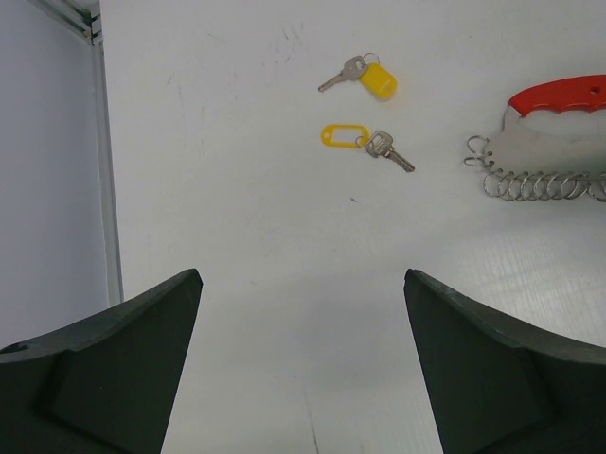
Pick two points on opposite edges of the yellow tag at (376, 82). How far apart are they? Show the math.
Actual size ≈ 2.3 cm
Edges: (369, 90), (387, 72)
Apparent size = √((387 - 369)² + (90 - 72)²) = 25 px
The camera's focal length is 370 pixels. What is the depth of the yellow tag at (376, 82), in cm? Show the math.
Distance = focal length × actual size / apparent size = 370 × 2.3 / 25 = 34.0 cm
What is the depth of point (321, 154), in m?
0.37
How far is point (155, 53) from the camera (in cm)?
47.8
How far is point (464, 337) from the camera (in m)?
0.09
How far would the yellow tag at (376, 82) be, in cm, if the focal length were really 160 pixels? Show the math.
Distance = focal length × actual size / apparent size = 160 × 2.3 / 25 = 14.7 cm
